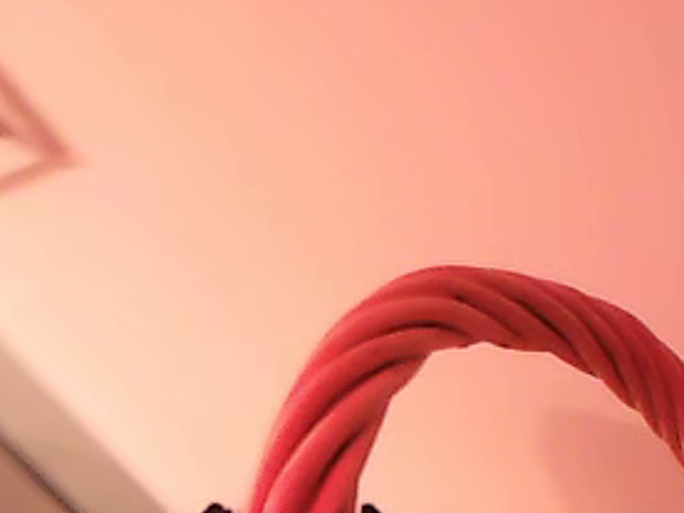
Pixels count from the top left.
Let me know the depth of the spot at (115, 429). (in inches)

42.6 inches.

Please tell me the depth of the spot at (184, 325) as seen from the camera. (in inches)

34.6 inches.

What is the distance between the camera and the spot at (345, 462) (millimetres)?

118 millimetres.

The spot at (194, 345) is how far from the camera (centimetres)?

89.1 centimetres.

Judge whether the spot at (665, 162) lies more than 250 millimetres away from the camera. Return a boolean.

True

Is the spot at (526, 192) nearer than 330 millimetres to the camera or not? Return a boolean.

False

